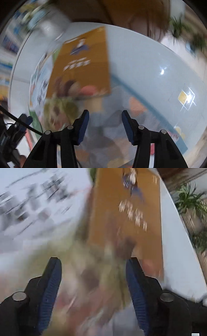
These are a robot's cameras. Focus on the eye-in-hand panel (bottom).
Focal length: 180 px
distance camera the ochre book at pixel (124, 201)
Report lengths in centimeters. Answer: Approx. 26.4 centimeters.
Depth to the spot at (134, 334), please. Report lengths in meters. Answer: Approx. 0.242 meters.
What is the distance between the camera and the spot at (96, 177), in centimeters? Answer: Approx. 23.4 centimeters.
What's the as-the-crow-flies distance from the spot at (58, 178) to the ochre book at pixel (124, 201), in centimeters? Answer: Approx. 11.2 centimeters.
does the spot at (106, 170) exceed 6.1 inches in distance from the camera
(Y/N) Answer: Y.
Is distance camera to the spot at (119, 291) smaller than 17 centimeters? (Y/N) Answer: N.
